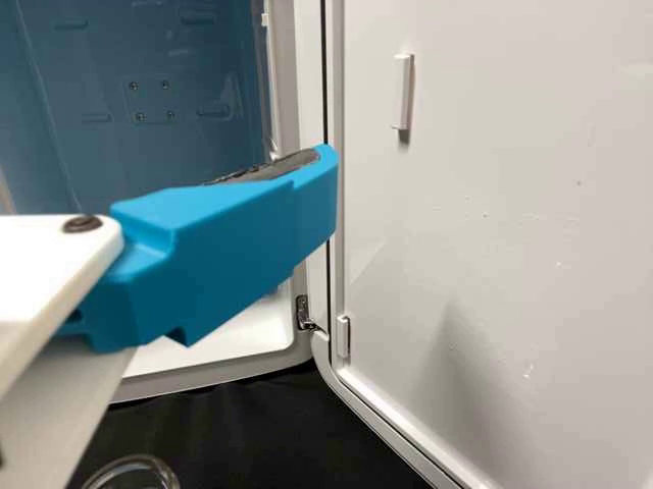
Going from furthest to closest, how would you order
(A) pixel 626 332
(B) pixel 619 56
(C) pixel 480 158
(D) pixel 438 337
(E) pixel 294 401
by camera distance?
(E) pixel 294 401 → (D) pixel 438 337 → (C) pixel 480 158 → (A) pixel 626 332 → (B) pixel 619 56

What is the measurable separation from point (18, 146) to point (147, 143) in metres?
0.11

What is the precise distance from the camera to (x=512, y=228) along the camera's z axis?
19.1cm

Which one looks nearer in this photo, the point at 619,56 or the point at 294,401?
the point at 619,56

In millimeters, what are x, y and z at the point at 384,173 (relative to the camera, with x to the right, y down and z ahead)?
(34, -40, 245)

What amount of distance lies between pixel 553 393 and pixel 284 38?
0.25m

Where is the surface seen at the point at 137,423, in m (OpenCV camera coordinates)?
(-0.144, 0.139, 0.349)

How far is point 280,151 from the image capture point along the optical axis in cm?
30.7

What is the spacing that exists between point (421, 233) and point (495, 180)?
5.3cm

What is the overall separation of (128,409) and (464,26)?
1.171ft

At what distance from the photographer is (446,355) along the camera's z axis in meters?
0.25

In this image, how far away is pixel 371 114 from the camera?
240 millimetres

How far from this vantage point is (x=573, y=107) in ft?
0.52

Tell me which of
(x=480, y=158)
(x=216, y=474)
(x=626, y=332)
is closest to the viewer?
(x=626, y=332)

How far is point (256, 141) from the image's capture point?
49.6 cm

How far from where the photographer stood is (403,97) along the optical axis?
216 mm

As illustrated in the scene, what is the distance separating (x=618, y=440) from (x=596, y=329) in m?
0.05

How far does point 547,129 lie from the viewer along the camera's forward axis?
16.8cm

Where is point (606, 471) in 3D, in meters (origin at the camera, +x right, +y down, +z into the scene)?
(0.120, 0.096, 0.190)

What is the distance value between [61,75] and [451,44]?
0.40 meters

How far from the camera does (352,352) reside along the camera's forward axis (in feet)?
1.07

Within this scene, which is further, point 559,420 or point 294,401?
point 294,401

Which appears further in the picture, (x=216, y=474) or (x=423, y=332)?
(x=216, y=474)
